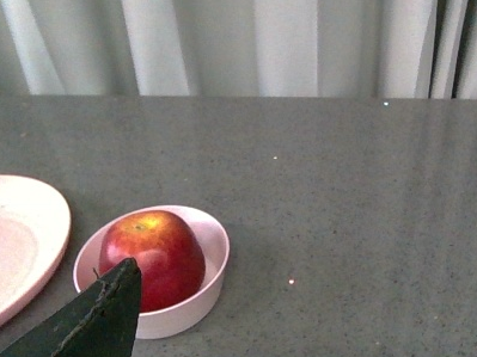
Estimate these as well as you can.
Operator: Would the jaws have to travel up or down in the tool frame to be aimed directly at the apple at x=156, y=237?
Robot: down
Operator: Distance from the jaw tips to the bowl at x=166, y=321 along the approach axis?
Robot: 16.1 cm
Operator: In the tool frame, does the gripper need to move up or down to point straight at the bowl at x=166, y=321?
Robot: down
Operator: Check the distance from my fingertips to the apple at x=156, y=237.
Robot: 27.4 cm
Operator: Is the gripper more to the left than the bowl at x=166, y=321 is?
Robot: no
